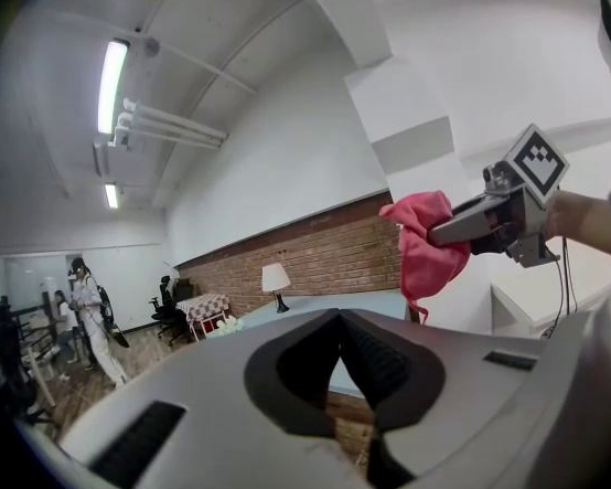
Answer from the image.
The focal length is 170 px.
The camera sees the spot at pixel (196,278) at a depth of 3.01 meters.
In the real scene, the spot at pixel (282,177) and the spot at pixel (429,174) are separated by 1.05 meters, point to point.
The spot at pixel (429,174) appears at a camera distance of 0.65 meters.
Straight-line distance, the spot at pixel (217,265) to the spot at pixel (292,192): 1.80 meters.
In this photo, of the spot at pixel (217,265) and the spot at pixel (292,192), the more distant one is the spot at pixel (217,265).
